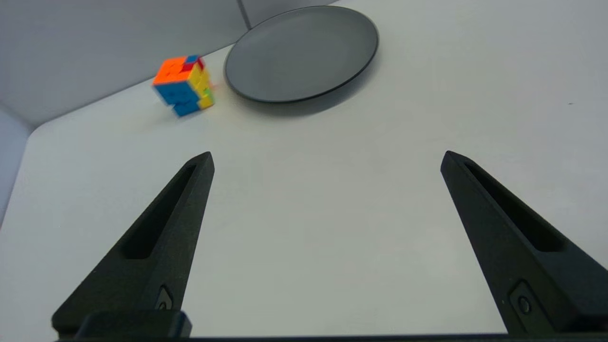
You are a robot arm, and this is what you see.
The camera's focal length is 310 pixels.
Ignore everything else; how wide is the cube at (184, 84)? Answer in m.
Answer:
0.071 m.
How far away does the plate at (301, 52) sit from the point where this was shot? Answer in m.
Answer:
0.457 m.
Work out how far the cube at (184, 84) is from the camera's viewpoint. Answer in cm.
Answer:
40.0 cm.
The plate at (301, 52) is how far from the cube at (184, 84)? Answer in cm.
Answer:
17.5 cm.
